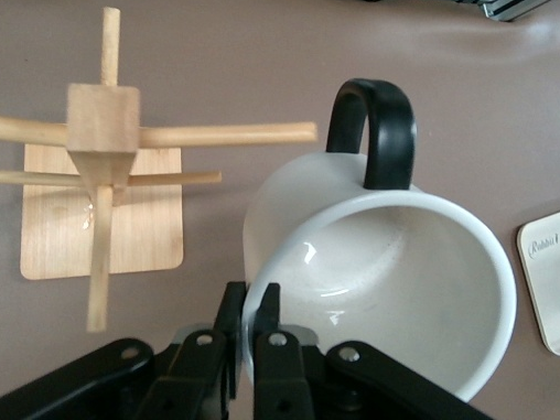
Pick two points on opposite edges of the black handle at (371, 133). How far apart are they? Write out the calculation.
Actual size ≈ 3.7 cm
Edges: (366, 189), (376, 79)
Size in pixels = √((376 - 366)² + (189 - 79)²) = 110 px
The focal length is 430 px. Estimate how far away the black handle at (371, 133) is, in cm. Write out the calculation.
Distance = focal length × actual size / size in pixels = 430 × 3.7 / 110 = 14.5 cm
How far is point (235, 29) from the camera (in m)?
0.571
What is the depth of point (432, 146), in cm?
67.6
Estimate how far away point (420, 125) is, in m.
0.675
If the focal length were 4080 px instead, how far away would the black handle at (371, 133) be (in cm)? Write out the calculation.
Distance = focal length × actual size / size in pixels = 4080 × 3.7 / 110 = 137.2 cm
